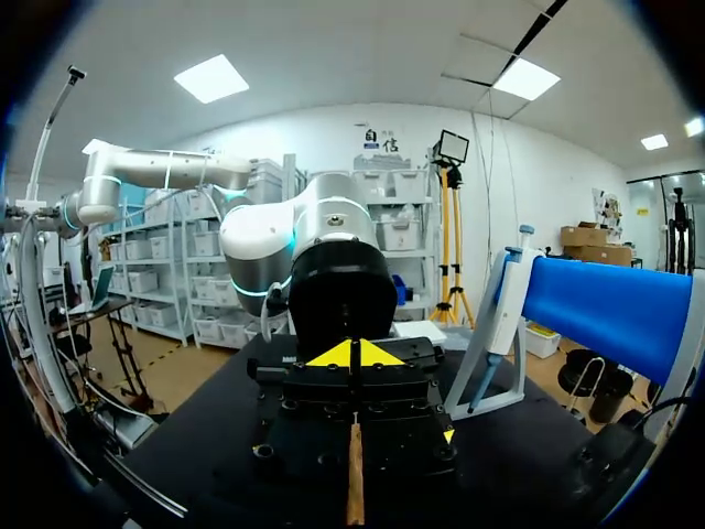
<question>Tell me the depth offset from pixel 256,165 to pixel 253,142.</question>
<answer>around 1.7 ft</answer>
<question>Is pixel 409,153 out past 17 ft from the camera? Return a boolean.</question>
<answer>false</answer>
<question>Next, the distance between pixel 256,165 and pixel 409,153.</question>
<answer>around 5.1 ft</answer>
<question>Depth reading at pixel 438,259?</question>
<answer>around 5.8 ft</answer>
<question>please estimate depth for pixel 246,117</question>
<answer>around 7.3 ft</answer>
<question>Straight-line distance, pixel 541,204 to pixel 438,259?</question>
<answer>around 6.3 ft</answer>
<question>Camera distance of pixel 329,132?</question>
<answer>around 7.4 ft</answer>
